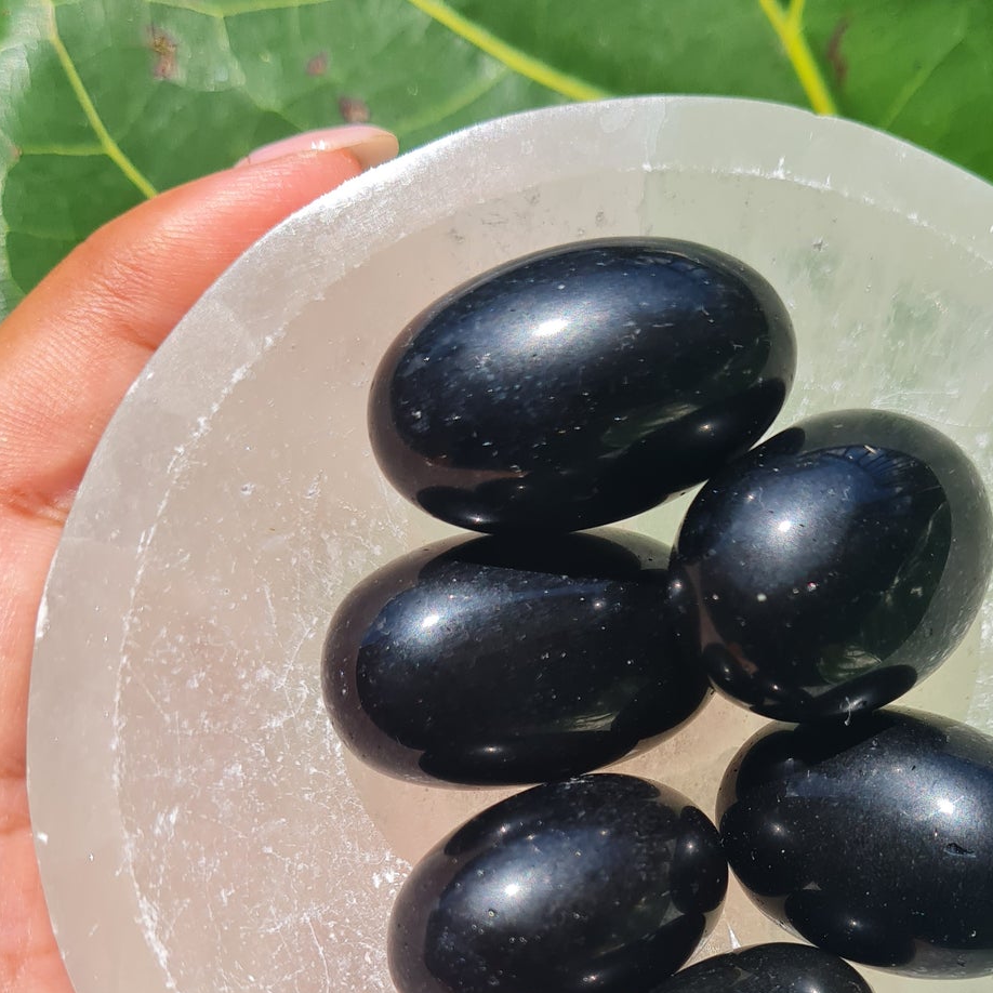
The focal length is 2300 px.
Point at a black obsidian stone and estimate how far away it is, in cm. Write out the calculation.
Pixel: (582, 383)
Endpoints: (375, 446), (791, 323)
Size in the image = sqrt((791 - 375)^2 + (446 - 323)^2) = 434 px
Real size: about 3.4 cm
Depth = focal length * real size / size in the image = 2300 * 3.4 / 434 = 18.0 cm
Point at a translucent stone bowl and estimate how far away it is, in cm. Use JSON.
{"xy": [319, 849], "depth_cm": 20.1}
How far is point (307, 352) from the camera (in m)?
0.197
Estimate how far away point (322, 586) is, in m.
0.203
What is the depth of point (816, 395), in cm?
20.4
